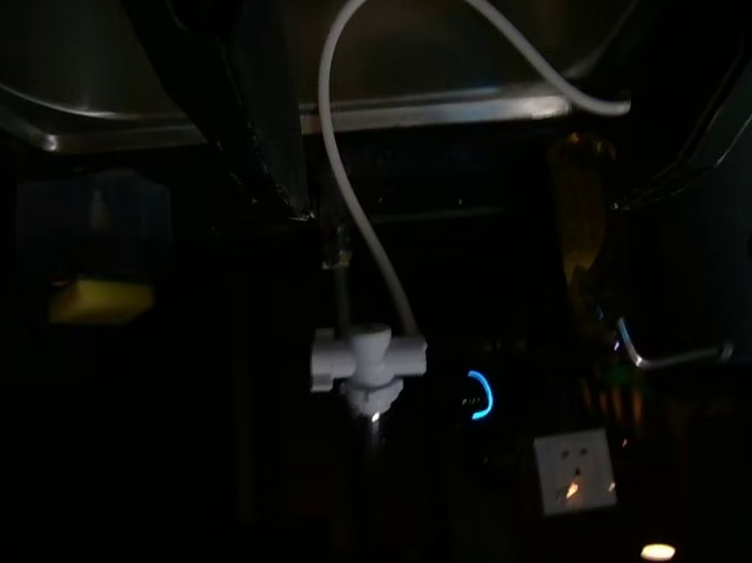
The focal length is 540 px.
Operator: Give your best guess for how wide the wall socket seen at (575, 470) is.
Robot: The wall socket seen at (575, 470) measures 3.2 in across.
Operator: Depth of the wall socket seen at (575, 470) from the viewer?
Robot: The distance from the camera to the wall socket seen at (575, 470) is 23.2 in.
